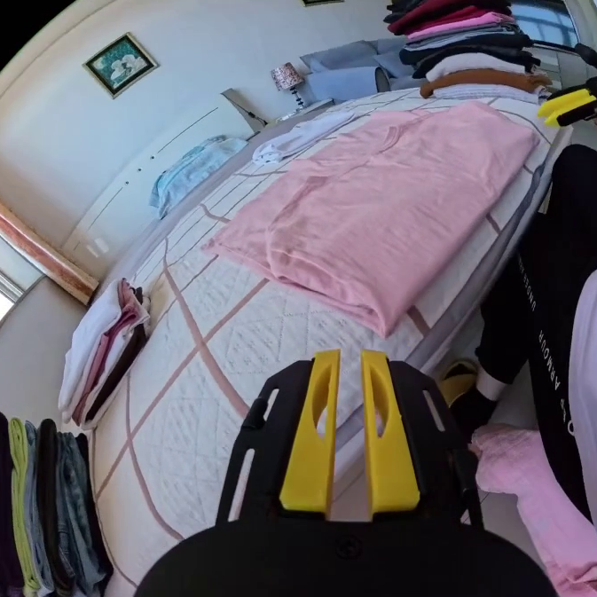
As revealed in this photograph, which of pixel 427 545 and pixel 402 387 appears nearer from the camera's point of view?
pixel 427 545

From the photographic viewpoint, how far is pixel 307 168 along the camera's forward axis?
0.488 m

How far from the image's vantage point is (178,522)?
0.178 m

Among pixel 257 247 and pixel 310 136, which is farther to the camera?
pixel 310 136

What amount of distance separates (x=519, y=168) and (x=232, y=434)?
52.0 cm

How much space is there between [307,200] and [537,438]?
1.522ft

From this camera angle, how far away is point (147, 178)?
1.762 metres

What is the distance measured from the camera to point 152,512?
194 mm

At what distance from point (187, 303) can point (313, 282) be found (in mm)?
230

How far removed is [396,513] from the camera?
0.148ft

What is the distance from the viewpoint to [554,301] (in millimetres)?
193

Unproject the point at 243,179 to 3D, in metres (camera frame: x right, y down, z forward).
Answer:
(-0.181, -0.383, 0.766)

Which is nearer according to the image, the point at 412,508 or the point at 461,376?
the point at 412,508

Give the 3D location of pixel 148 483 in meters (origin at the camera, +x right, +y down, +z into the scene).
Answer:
(-0.192, 0.201, 0.215)

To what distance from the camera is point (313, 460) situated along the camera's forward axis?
0.063 metres

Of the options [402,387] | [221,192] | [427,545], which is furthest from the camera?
[221,192]

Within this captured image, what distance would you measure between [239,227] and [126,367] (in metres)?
0.334

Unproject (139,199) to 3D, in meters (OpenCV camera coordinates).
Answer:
(-1.288, -0.855, 1.782)

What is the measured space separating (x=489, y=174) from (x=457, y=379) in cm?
46.4

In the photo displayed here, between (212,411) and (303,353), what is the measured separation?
109 millimetres

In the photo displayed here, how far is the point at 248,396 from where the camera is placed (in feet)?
0.697

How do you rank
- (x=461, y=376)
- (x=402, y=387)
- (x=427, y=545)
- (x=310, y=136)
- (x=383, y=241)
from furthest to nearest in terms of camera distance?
1. (x=310, y=136)
2. (x=461, y=376)
3. (x=383, y=241)
4. (x=402, y=387)
5. (x=427, y=545)

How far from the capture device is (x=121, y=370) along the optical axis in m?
0.402
